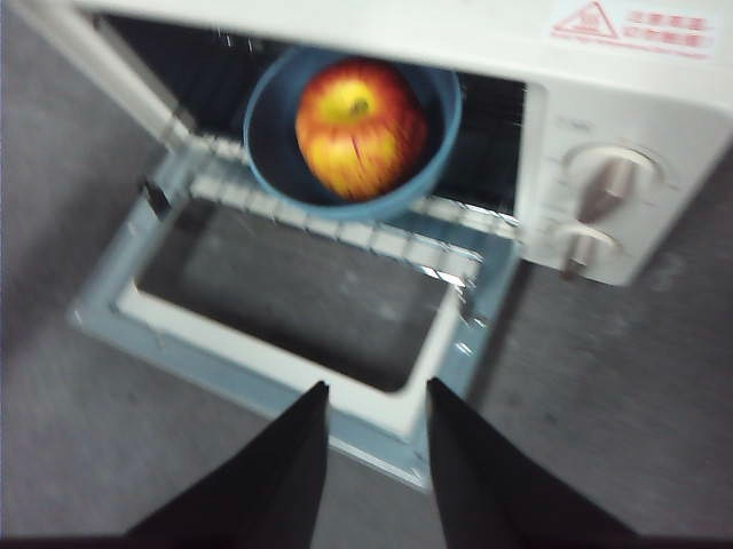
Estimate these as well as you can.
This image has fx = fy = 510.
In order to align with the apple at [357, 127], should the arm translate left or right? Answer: Left
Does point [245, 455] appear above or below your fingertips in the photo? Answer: Below
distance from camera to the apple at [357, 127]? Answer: 27.7 cm
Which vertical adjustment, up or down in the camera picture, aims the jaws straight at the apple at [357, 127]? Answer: Up
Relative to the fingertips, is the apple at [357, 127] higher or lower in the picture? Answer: Higher
